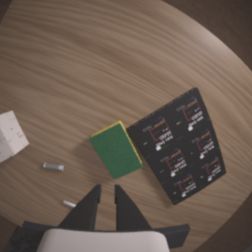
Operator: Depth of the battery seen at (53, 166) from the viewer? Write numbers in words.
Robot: Twenty-nine centimetres
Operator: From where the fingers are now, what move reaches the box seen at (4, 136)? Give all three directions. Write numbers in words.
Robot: Left by nineteen centimetres, up by three centimetres, forward by eight centimetres
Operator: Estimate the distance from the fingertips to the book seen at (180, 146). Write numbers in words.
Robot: Eighteen centimetres
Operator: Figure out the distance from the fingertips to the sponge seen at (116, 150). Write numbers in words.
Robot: Eleven centimetres
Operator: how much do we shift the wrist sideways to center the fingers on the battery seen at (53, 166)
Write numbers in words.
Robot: Left by twelve centimetres
